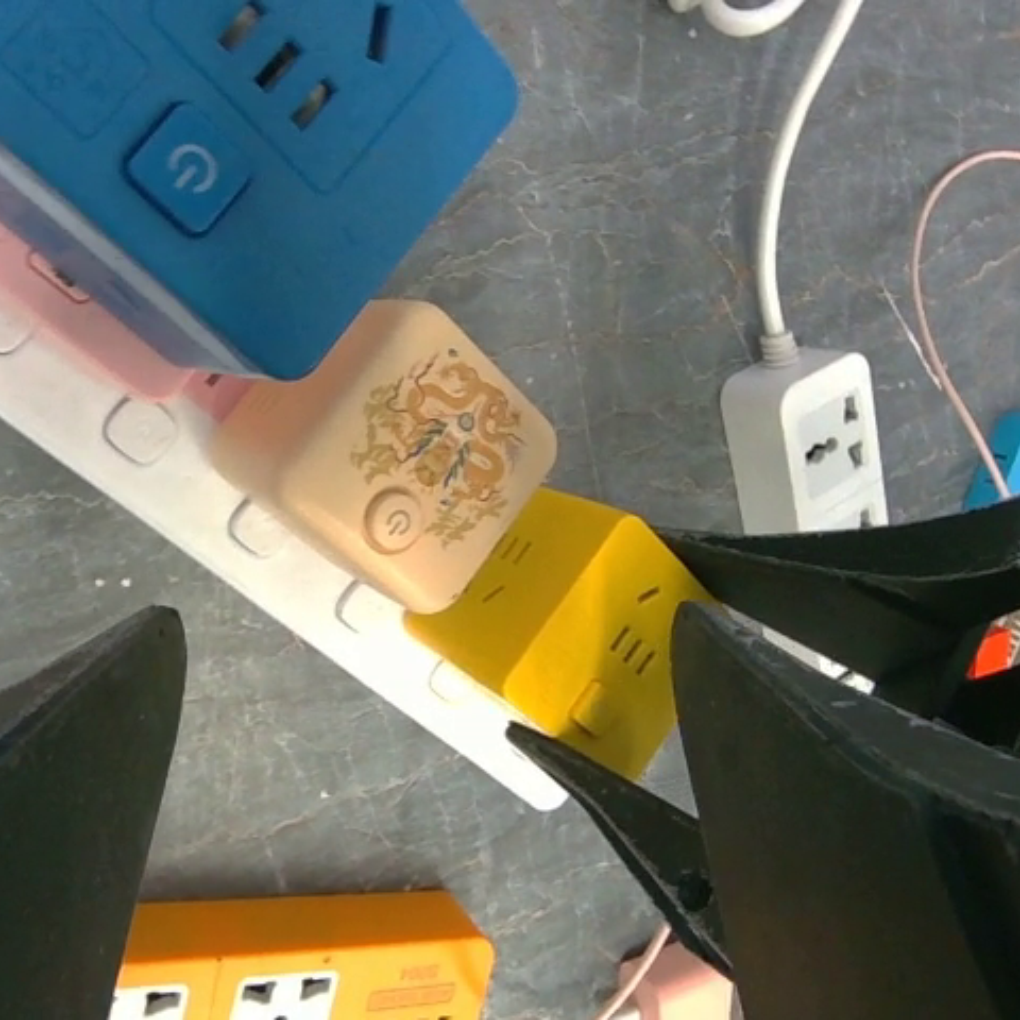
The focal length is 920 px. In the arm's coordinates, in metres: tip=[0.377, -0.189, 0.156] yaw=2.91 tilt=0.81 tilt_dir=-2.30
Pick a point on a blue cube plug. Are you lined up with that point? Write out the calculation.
Blue cube plug: pixel (224, 149)
Going straight down, the gripper lands at: (237, 510)
Offset right in the image ≈ -0.032 m
Offset up in the image ≈ 0.070 m
Image right, in the arm's axes = (cos(yaw), sin(yaw)) = (cos(2.91), sin(2.91)) = (-0.973, 0.230)
Image up, in the arm's axes = (-sin(yaw), cos(yaw)) = (-0.230, -0.973)
Move = offset right * image right + offset up * image up = -0.032 * (-0.973, 0.230) + 0.070 * (-0.230, -0.973) = (0.015, -0.075) m
Goal = tip + move = (0.377, -0.189) + (0.015, -0.075) = (0.392, -0.264) m
Length of the move = sqrt(0.015^2 + (-0.075)^2) = 0.076 m
Lined up (within 0.02 m)? 0.076 >= 0.02, so no
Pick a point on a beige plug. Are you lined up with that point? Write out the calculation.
Beige plug: pixel (392, 455)
Going straight down, the gripper lands at: (237, 510)
Offset right in the image ≈ 0.020 m
Offset up in the image ≈ 0.020 m
Image right, in the arm's axes = (cos(yaw), sin(yaw)) = (cos(2.91), sin(2.91)) = (-0.973, 0.230)
Image up, in the arm's axes = (-sin(yaw), cos(yaw)) = (-0.230, -0.973)
Move = offset right * image right + offset up * image up = 0.020 * (-0.973, 0.230) + 0.020 * (-0.230, -0.973) = (-0.024, -0.015) m
Goal = tip + move = (0.377, -0.189) + (-0.024, -0.015) = (0.353, -0.204) m
Length of the move = sqrt((-0.024)^2 + (-0.015)^2) = 0.028 m
Lined up (within 0.02 m)? 0.028 >= 0.02, so no
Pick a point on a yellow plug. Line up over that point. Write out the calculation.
Yellow plug: pixel (562, 617)
Going straight down, the gripper lands at: (237, 510)
Offset right in the image ≈ 0.066 m
Offset up in the image ≈ -0.024 m
Image right, in the arm's axes = (cos(yaw), sin(yaw)) = (cos(2.91), sin(2.91)) = (-0.973, 0.230)
Image up, in the arm's axes = (-sin(yaw), cos(yaw)) = (-0.230, -0.973)
Move = offset right * image right + offset up * image up = 0.066 * (-0.973, 0.230) + (-0.024) * (-0.230, -0.973) = (-0.059, 0.039) m
Goal = tip + move = (0.377, -0.189) + (-0.059, 0.039) = (0.318, -0.150) m
Length of the move = sqrt((-0.059)^2 + 0.039^2) = 0.071 m
Lined up to begin with (within 0.02 m)? 0.071 >= 0.02, so no
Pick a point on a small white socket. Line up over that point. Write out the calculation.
Small white socket: pixel (806, 436)
Going straight down, the gripper lands at: (237, 510)
Offset right in the image ≈ 0.216 m
Offset up in the image ≈ 0.009 m
Image right, in the arm's axes = (cos(yaw), sin(yaw)) = (cos(2.91), sin(2.91)) = (-0.973, 0.230)
Image up, in the arm's axes = (-sin(yaw), cos(yaw)) = (-0.230, -0.973)
Move = offset right * image right + offset up * image up = 0.216 * (-0.973, 0.230) + 0.009 * (-0.230, -0.973) = (-0.212, 0.041) m
Goal = tip + move = (0.377, -0.189) + (-0.212, 0.041) = (0.165, -0.148) m
Length of the move = sqrt((-0.212)^2 + 0.041^2) = 0.216 m
Lined up to begin with (within 0.02 m)? 0.216 >= 0.02, so no
